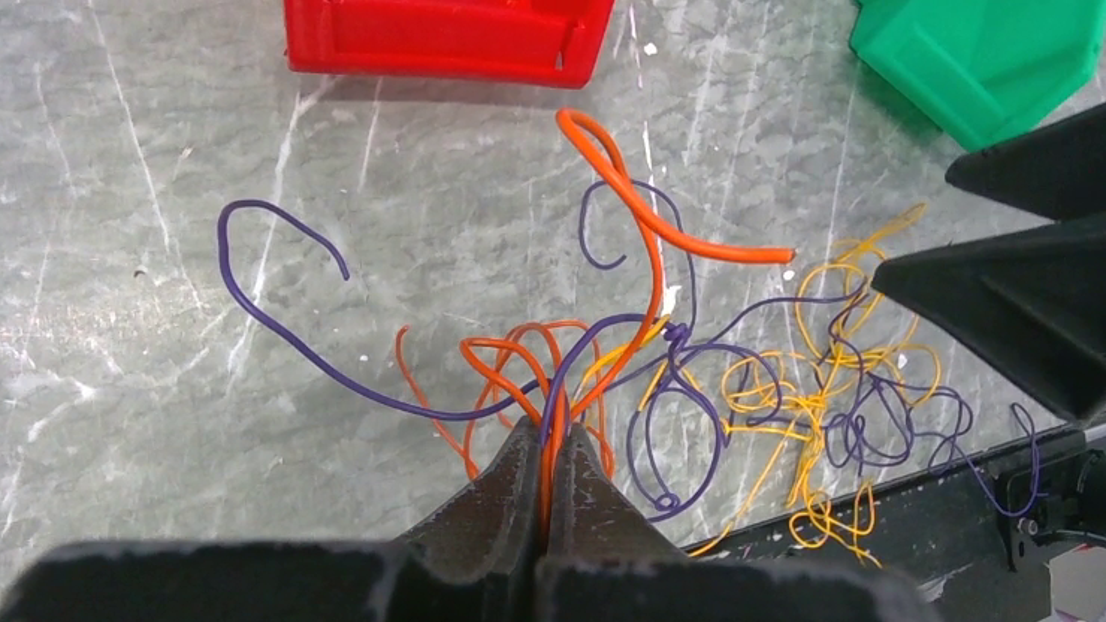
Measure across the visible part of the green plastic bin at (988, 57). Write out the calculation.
True span ≈ 12.3 cm
Edge pixels: (878, 71), (1093, 71)
Span in the image = 1093 - 878 = 215 px
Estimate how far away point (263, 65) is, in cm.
24.8
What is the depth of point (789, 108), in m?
0.37
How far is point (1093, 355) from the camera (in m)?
0.20
